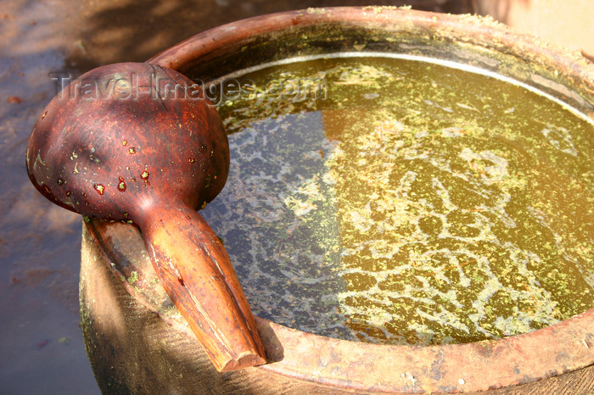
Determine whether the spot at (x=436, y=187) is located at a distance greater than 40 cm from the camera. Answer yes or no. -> yes
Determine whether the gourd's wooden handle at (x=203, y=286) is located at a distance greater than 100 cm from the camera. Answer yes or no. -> no
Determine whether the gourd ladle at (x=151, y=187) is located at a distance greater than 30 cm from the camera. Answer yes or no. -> yes
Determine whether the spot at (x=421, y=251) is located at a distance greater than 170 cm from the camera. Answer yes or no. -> no
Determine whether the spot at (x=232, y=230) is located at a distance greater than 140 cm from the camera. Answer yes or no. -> no
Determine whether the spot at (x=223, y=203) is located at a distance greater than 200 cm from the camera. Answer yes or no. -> no
